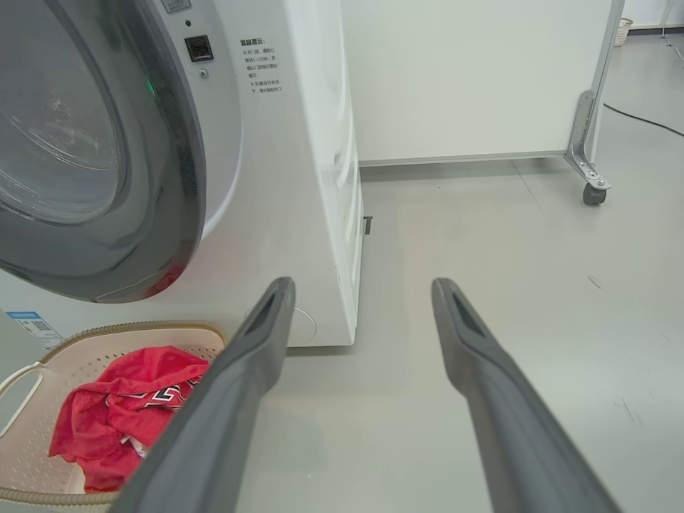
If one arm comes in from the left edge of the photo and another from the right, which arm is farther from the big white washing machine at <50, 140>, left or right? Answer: Right
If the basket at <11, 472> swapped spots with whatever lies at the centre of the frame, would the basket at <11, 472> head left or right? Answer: Right
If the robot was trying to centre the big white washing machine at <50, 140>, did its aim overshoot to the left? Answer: No
